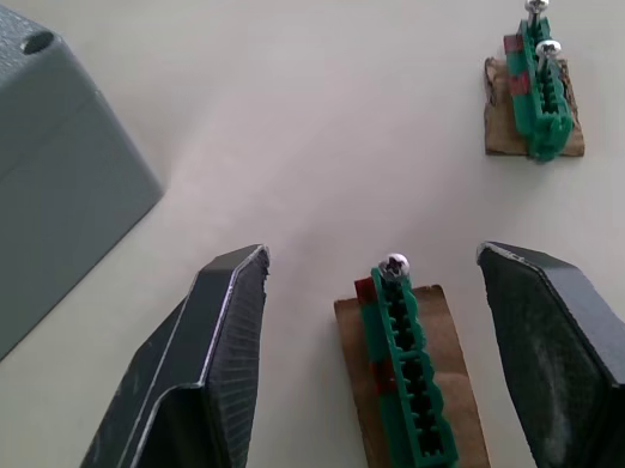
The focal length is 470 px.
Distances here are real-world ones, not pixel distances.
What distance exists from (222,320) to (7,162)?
70mm

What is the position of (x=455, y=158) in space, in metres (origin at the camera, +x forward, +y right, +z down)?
(0.136, 0.042, -0.022)

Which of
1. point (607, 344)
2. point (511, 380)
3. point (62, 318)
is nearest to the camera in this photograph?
point (607, 344)

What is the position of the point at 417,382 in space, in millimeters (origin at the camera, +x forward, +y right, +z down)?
(89, 20, 29)

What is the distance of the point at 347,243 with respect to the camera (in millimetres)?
125

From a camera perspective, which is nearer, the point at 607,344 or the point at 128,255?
the point at 607,344

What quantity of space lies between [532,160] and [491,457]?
81 mm

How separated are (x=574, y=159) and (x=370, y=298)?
0.244 feet

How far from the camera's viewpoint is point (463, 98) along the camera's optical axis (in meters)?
0.148

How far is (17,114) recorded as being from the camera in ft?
0.336

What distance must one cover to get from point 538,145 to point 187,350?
11.1cm

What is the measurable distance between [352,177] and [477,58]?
63mm

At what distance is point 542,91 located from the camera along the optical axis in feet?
0.430

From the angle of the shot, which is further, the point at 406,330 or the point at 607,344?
the point at 406,330

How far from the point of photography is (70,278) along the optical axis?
132 mm

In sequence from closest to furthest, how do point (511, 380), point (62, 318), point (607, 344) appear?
point (607, 344) → point (511, 380) → point (62, 318)

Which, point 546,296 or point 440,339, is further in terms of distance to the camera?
point 440,339

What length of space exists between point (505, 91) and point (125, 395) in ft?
0.445

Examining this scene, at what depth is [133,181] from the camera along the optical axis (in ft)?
0.445

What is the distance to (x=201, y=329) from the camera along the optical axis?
0.223ft

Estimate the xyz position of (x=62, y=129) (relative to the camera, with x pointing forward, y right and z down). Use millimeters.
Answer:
(111, -59, -24)

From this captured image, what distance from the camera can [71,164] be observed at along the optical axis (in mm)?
117

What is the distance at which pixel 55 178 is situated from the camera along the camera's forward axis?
0.378 feet
